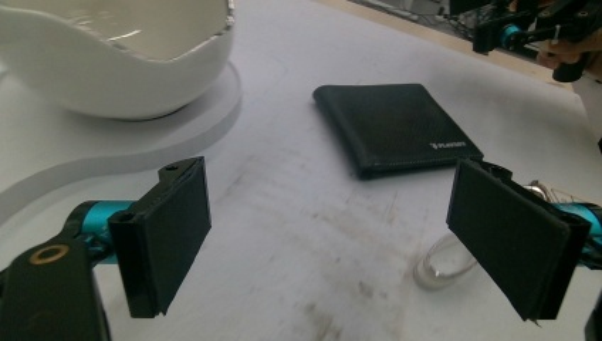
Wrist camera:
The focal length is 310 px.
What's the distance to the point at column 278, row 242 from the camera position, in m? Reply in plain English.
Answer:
From the viewpoint of this photo, the point at column 278, row 242 is 0.18 m away.
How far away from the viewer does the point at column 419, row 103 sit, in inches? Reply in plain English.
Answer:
The camera sees the point at column 419, row 103 at a depth of 11 in.
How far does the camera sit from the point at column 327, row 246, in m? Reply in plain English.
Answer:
The point at column 327, row 246 sits 0.18 m from the camera.
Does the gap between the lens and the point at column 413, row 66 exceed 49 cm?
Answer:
no
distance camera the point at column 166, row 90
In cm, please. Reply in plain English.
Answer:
From the viewpoint of this photo, the point at column 166, row 90 is 17 cm away.
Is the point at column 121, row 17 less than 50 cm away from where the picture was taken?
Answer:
yes
